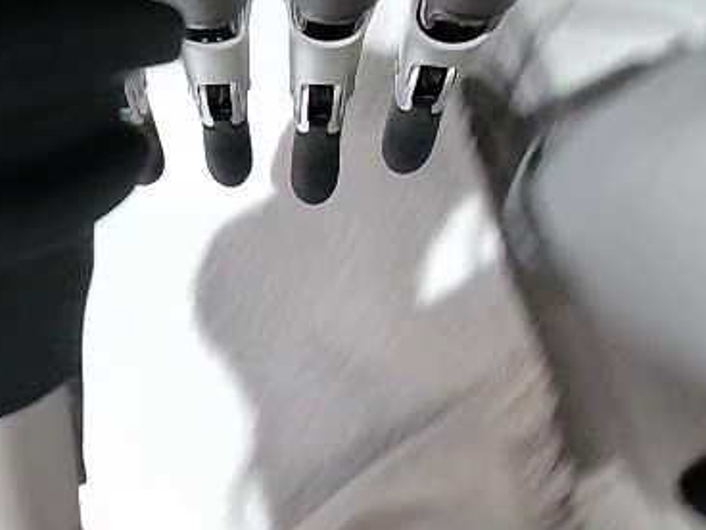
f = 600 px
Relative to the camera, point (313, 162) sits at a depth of 201mm.
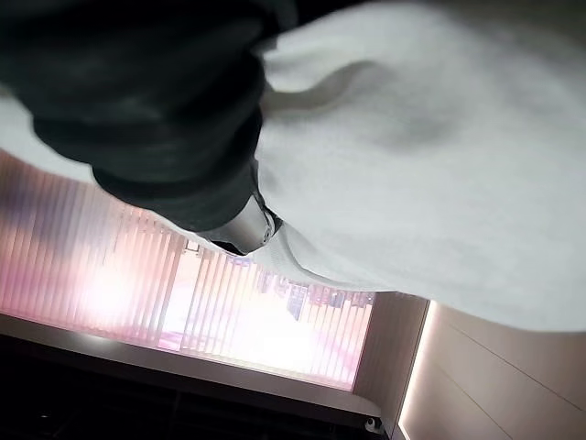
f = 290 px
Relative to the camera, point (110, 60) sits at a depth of 106mm.
